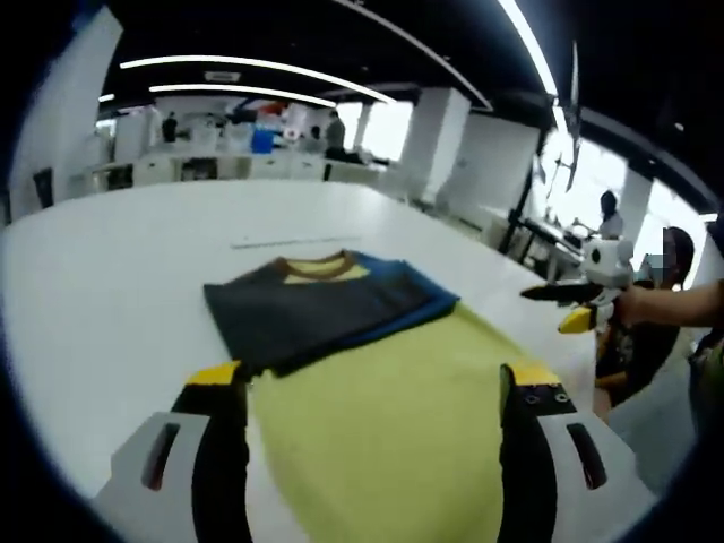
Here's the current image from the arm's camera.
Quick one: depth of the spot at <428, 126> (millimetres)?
3894mm
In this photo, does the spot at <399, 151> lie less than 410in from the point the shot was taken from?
yes
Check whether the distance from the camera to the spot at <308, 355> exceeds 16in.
no
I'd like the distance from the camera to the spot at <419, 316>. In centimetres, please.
31.4cm
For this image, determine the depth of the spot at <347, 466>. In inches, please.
5.1in
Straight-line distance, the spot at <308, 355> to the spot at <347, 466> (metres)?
0.113m
